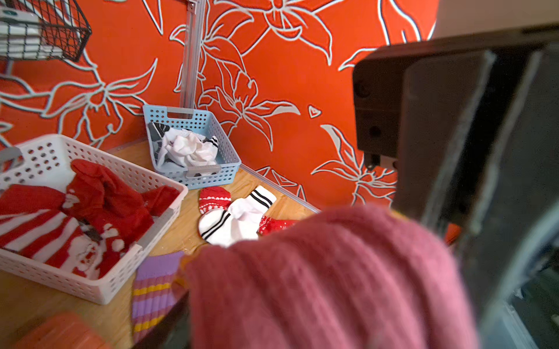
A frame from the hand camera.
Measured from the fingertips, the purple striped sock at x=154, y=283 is 36 cm away.
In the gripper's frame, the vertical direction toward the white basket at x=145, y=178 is down.
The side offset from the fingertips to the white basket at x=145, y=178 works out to 30 cm to the left.
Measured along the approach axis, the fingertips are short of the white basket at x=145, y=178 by 31 cm.
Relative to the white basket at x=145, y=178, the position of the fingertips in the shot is lower.
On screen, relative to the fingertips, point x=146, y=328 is lower.
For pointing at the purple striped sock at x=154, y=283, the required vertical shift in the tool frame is down.
